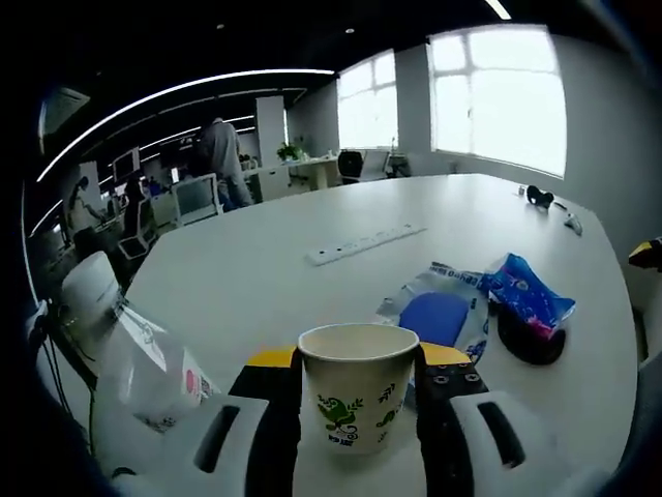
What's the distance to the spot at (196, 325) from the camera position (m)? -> 0.242 m
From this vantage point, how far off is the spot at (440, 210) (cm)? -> 62.6 cm
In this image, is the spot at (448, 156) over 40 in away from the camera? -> yes
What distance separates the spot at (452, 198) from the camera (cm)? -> 76.3 cm
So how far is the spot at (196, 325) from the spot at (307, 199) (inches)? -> 25.4 in
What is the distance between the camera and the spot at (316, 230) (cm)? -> 51.8 cm
